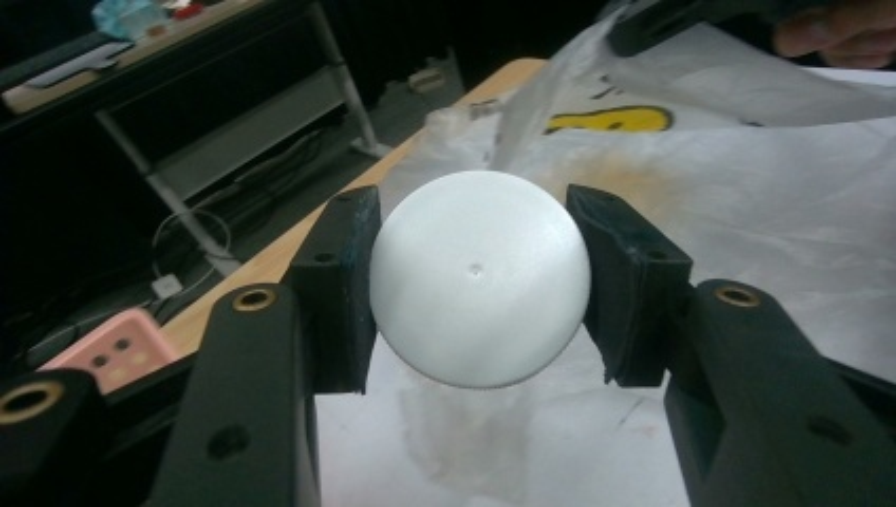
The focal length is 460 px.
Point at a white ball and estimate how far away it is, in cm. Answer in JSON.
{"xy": [480, 277], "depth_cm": 8.6}
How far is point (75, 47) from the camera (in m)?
1.072
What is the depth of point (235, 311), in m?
0.070
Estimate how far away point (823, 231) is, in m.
0.309
